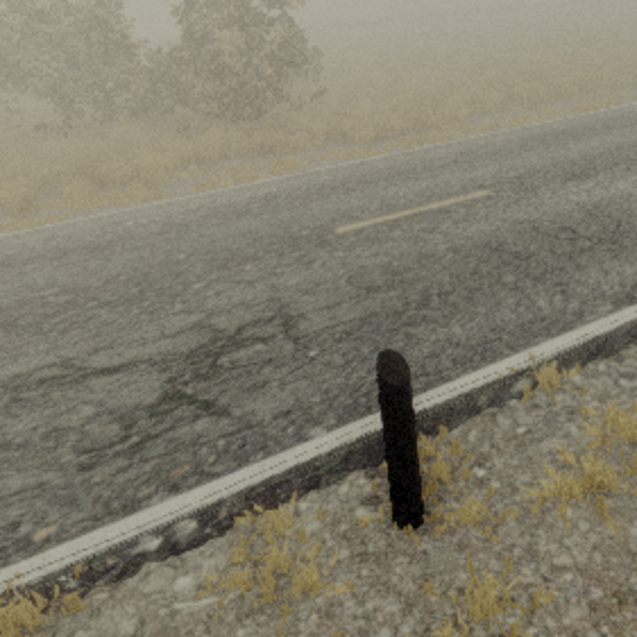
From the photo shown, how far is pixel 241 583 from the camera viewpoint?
4.38 m

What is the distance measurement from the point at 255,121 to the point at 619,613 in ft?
44.5

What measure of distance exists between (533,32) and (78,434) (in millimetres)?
31976

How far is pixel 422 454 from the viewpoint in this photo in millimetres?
4970

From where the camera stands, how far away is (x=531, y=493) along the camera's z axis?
4586 millimetres

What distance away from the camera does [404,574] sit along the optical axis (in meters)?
4.31

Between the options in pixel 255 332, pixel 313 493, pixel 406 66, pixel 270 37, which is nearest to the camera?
pixel 313 493

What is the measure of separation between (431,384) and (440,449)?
629 millimetres

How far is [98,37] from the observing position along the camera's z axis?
17838 mm

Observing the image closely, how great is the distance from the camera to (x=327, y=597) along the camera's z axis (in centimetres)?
430

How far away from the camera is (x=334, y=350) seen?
6.26 meters

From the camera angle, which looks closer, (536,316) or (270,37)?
(536,316)

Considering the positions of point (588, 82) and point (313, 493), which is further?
point (588, 82)

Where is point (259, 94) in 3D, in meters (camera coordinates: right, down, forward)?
(-1.28, -4.89, 15.80)

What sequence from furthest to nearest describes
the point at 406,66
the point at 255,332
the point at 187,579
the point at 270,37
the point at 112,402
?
the point at 406,66
the point at 270,37
the point at 255,332
the point at 112,402
the point at 187,579

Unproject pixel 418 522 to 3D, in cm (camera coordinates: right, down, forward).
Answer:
(62, 116, 457)

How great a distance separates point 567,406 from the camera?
5.30 m

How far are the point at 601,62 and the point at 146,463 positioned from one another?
63.3 feet

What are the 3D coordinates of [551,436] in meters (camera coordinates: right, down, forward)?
(1.62, 0.81, 5.07)

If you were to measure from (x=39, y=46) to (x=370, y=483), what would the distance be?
1511cm

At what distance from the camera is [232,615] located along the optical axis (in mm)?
4342

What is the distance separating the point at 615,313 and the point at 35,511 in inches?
174

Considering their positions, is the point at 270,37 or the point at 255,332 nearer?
the point at 255,332
